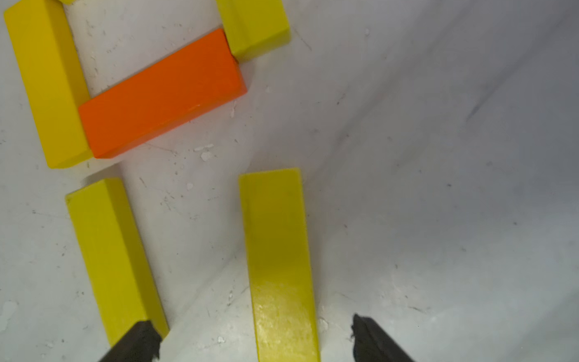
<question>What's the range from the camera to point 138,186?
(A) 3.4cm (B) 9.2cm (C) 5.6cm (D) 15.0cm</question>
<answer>D</answer>
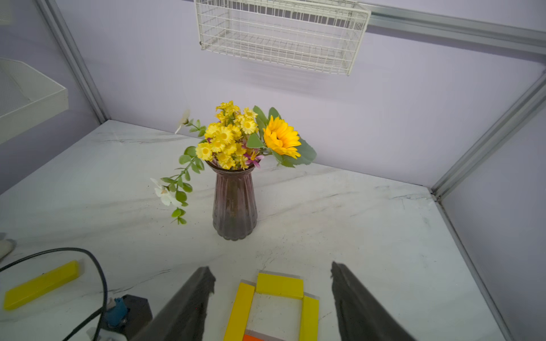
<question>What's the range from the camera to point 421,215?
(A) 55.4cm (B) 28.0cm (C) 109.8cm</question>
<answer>A</answer>
